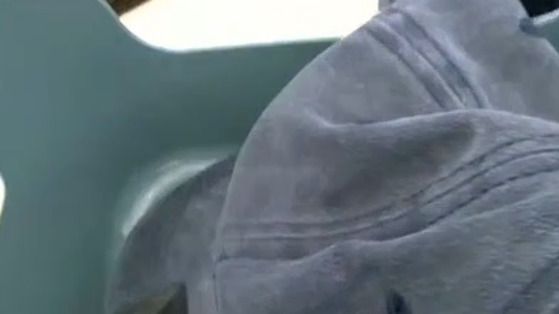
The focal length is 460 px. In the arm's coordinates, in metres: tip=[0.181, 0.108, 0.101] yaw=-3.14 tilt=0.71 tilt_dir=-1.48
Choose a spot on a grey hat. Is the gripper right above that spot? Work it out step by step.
Grey hat: pixel (440, 239)
Going straight down, the gripper lands at: (319, 293)
Gap right in the image ~ 0.022 m
Gap up in the image ~ 0.004 m
Image right, in the arm's axes = (cos(yaw), sin(yaw)) = (cos(-3.14), sin(-3.14)) = (-1.000, -0.002)
Image up, in the arm's axes = (-sin(yaw), cos(yaw)) = (0.002, -1.000)
Move = gap right * image right + gap up * image up = 0.022 * (-1.000, -0.002) + 0.004 * (0.002, -1.000) = (-0.022, -0.004) m
New position = tip + move = (0.181, 0.108) + (-0.022, -0.004) = (0.159, 0.104) m
Distance to move = sqrt((-0.022)**2 + (-0.004)**2) = 0.022 m
Lined up (within 0.02 m)? 0.022 >= 0.02, so no
